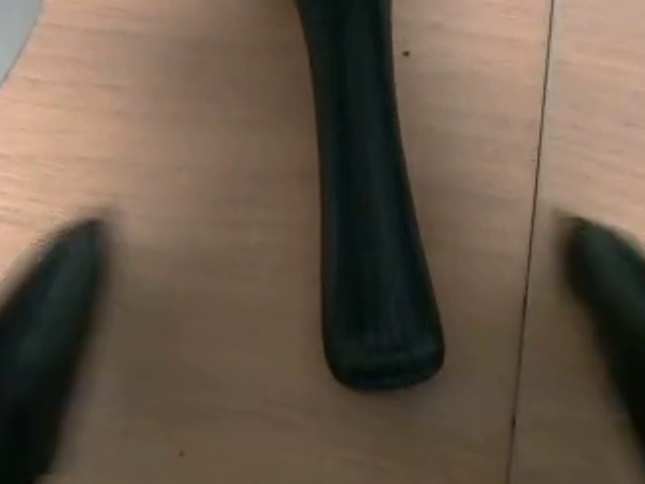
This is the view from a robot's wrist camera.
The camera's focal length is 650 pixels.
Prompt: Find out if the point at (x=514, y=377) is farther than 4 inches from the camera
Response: Yep.

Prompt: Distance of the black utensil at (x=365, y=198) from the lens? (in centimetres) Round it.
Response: 14

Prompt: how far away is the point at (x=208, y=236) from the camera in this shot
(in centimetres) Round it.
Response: 16

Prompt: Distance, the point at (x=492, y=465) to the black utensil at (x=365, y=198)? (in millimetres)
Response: 63

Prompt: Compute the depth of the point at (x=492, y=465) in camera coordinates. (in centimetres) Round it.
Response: 14

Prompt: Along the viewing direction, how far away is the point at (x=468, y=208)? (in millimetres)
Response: 166

